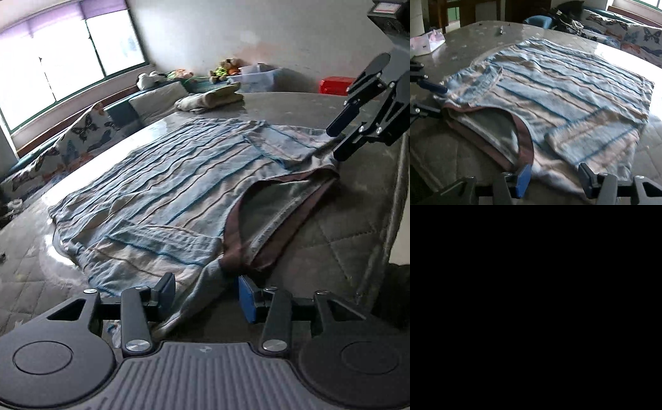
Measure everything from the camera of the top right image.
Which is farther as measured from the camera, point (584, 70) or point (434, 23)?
point (434, 23)

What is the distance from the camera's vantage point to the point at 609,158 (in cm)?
18.9

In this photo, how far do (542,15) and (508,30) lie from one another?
4.073 feet

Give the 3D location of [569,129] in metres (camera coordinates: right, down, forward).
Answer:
(0.047, 0.038, 0.229)

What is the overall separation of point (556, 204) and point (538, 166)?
0.158ft

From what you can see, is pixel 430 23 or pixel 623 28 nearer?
pixel 623 28

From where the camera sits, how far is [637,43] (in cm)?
156.9

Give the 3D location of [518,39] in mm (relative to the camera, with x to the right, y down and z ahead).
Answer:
(-66, -233, 581)

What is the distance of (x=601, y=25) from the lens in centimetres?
172.2

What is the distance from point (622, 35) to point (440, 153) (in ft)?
6.571

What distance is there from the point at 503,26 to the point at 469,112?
633 mm

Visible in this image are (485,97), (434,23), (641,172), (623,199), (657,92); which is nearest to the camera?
(623,199)

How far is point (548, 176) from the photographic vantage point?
6.62 inches

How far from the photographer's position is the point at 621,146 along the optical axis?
20.4 centimetres

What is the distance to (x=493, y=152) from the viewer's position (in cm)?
19.7

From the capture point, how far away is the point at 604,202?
0.185 ft

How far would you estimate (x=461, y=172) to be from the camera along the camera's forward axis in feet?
0.587

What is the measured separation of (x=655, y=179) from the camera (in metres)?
0.177

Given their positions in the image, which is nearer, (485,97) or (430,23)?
(485,97)

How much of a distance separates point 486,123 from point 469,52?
1.129ft

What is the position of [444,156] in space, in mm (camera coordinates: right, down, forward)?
(-129, 69, 197)

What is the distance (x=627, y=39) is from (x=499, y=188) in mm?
2019

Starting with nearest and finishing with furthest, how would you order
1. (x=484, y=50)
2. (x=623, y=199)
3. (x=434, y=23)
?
1. (x=623, y=199)
2. (x=484, y=50)
3. (x=434, y=23)
